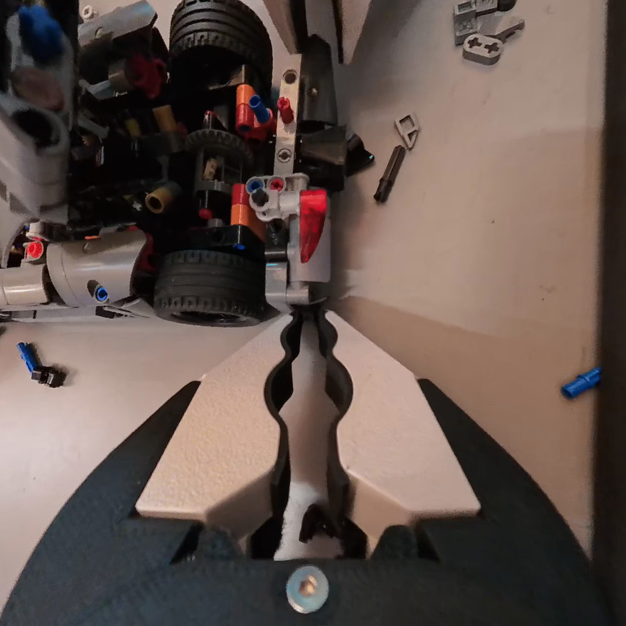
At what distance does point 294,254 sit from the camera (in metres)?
0.126

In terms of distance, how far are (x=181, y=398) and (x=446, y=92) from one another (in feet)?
0.533

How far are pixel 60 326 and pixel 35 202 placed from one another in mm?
140

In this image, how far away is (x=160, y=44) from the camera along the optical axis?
151 mm

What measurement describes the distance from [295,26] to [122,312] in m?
0.133

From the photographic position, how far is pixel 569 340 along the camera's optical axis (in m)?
0.128

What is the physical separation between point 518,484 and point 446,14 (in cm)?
19.0

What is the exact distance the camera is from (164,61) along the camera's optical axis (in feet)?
0.501

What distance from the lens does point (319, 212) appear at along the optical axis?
11.0 cm

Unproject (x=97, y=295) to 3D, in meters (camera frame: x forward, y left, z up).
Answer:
(0.133, 0.083, 0.005)

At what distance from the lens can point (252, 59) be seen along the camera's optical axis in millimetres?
150

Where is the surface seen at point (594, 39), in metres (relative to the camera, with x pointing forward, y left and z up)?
(0.146, -0.108, 0.103)

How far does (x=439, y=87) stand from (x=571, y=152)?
60mm

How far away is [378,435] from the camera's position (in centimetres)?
7.5

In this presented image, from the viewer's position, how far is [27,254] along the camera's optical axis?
13.8 cm

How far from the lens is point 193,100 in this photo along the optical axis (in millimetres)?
153

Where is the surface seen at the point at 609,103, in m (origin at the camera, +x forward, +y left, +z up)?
(0.136, -0.108, 0.075)
